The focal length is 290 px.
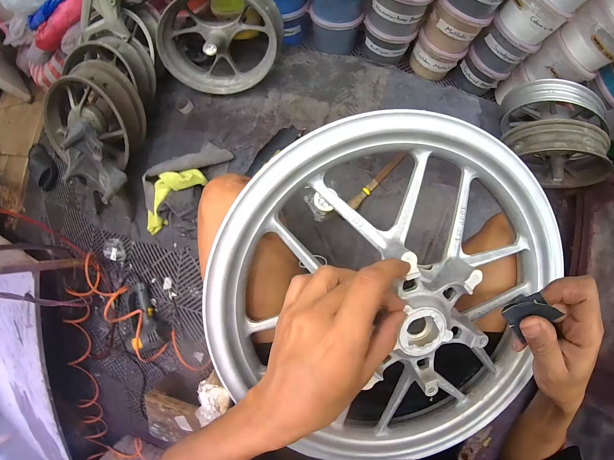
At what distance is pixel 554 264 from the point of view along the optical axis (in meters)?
0.229

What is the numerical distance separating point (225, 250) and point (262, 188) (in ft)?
0.195

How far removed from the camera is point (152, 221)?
0.777m

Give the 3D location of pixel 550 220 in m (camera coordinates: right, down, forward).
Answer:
(0.252, -0.009, 0.223)

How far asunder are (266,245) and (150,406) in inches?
26.43

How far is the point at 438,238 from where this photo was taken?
77.7 cm

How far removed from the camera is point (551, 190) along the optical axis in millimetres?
780

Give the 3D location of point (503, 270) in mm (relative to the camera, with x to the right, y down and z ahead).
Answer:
(254, 54, 313)

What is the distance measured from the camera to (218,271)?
0.237 m

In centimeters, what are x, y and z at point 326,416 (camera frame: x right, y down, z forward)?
(1.0, 12.2, 16.1)

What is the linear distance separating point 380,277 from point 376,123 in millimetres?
134

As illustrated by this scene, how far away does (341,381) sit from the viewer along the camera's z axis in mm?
154

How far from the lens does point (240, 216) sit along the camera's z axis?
233 mm

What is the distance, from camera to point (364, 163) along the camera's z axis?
79.0 cm

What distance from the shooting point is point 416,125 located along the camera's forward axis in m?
0.229
